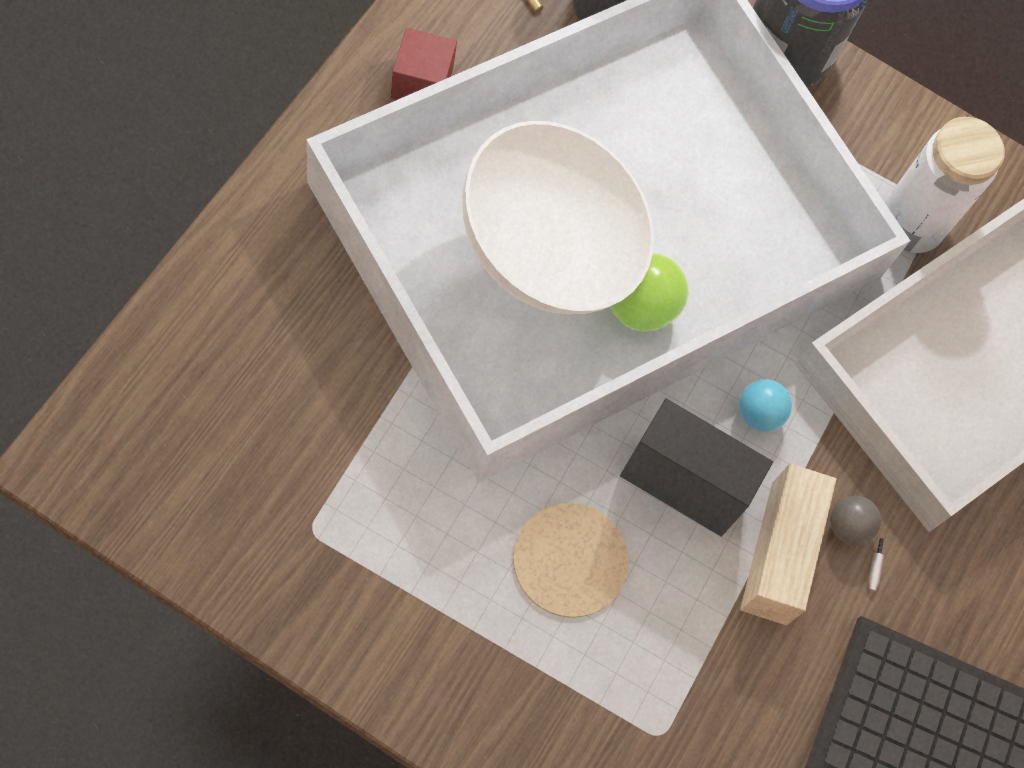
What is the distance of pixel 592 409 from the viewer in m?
1.268

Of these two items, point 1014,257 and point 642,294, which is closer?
point 642,294

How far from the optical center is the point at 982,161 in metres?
1.278

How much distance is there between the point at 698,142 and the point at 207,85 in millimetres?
1041

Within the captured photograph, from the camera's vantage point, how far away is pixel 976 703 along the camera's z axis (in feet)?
4.121

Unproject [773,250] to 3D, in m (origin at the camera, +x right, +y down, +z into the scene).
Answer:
(0.225, -0.115, 1.389)

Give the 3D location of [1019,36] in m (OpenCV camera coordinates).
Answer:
(0.765, -0.524, 2.429)

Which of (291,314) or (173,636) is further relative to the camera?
(173,636)

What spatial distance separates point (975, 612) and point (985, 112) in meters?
1.267

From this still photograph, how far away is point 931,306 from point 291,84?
3.810 feet

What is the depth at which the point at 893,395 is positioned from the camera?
135.4 centimetres

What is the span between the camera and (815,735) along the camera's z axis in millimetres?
1251

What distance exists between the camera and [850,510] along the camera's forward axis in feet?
4.194

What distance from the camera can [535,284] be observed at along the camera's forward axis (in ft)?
4.218

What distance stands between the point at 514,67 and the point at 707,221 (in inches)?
8.35

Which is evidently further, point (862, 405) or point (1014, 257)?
point (1014, 257)

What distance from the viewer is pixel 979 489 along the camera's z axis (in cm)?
128.2
